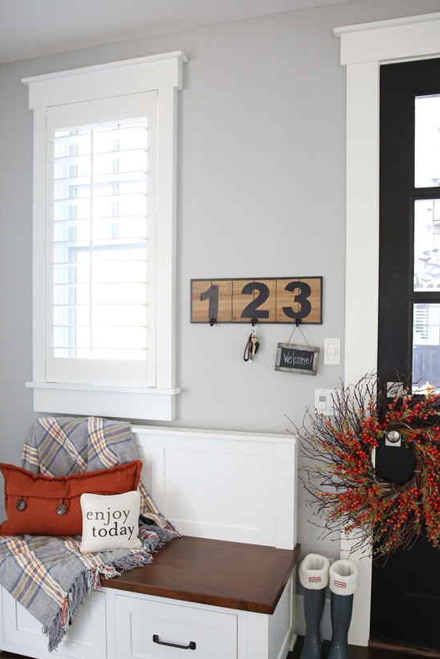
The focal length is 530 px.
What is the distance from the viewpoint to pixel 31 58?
2.83m

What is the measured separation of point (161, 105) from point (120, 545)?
6.41ft

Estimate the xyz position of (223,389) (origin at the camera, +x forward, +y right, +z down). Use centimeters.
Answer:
(244, 2, 28)

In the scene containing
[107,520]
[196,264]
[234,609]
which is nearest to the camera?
[234,609]

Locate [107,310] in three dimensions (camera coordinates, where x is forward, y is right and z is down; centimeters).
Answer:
(257, -54, -9)

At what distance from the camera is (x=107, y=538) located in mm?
2069

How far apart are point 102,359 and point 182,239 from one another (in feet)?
2.28

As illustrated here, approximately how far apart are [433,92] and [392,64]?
208 mm

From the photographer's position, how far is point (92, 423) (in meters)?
2.48

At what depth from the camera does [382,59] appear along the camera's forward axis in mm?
2209

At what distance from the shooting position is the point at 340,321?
7.46 feet

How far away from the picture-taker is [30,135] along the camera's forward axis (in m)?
2.81

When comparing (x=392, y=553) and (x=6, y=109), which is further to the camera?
(x=6, y=109)

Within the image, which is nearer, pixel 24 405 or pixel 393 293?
pixel 393 293

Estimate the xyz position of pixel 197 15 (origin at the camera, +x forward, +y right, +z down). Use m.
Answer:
(2.42, -0.10, -1.40)

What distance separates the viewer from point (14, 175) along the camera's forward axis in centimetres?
284

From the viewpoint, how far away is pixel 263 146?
7.87ft

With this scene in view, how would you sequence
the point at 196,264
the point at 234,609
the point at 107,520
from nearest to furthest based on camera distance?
the point at 234,609
the point at 107,520
the point at 196,264

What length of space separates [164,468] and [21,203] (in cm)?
158

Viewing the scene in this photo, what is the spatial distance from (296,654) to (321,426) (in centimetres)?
95

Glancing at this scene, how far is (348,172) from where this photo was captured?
7.37 ft

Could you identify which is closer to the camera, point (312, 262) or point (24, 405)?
point (312, 262)

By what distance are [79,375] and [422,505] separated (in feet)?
5.47
